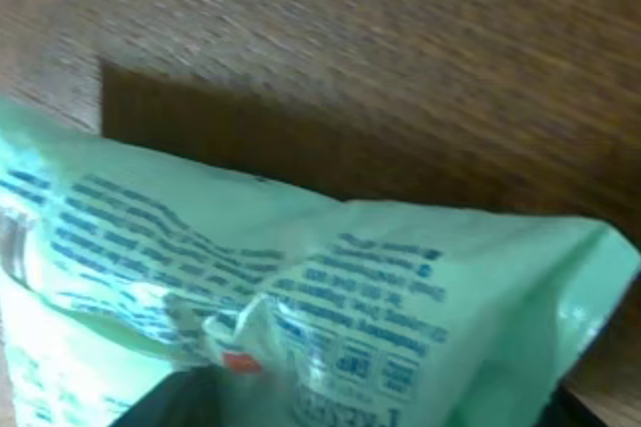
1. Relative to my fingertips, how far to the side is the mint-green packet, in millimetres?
right: 6
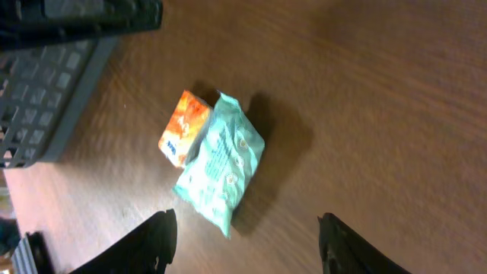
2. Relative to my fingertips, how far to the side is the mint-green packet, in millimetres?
left: 24
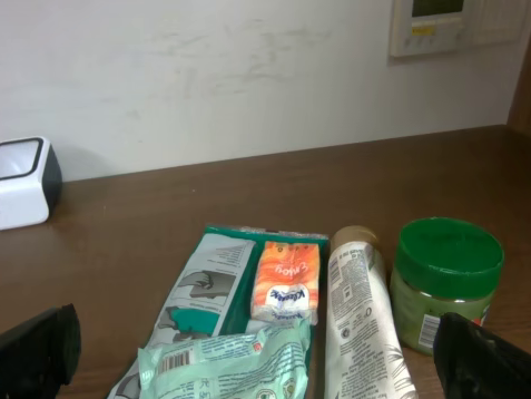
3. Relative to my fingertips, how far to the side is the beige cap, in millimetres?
right: 96
